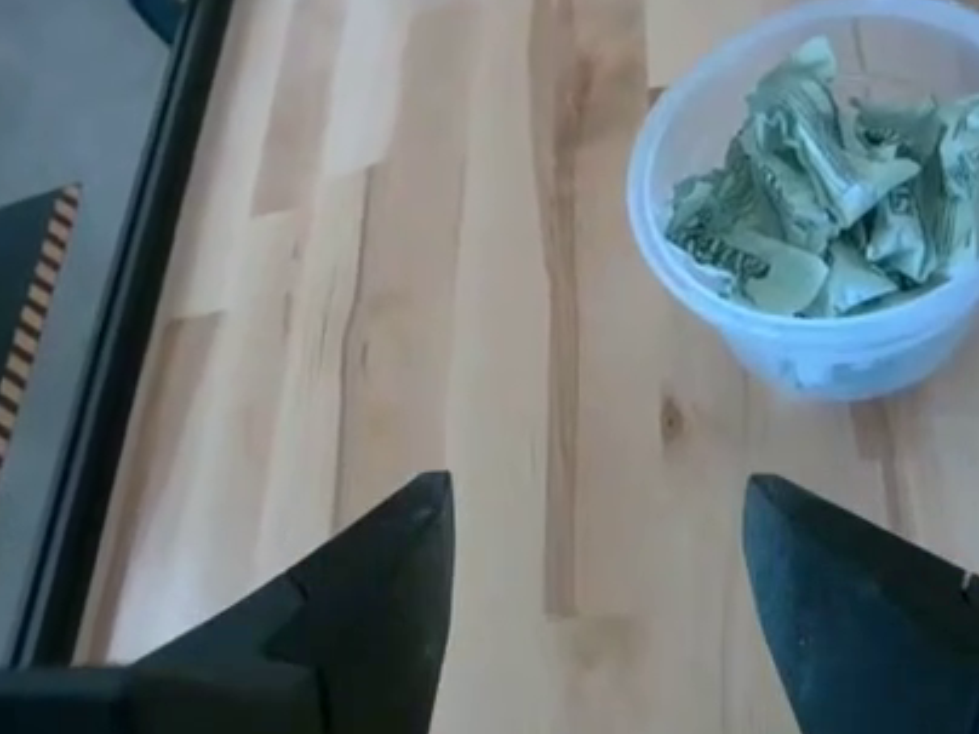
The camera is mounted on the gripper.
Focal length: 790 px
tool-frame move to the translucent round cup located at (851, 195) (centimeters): right: 7.0 / up: 3.0 / forward: 10.4
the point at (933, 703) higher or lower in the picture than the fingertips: lower
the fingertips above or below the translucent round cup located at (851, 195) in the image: below
